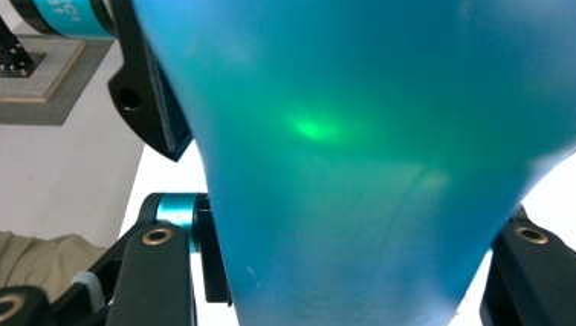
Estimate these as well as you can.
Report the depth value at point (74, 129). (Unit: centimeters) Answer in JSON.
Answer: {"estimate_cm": 118.5}
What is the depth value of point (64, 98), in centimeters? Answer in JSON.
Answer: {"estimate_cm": 128.1}
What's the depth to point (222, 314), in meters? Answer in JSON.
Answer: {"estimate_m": 0.234}
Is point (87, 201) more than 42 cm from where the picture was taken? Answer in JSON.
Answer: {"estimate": true}
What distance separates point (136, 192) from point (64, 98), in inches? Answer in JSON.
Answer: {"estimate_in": 50.0}
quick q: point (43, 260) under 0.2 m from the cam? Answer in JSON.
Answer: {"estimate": false}
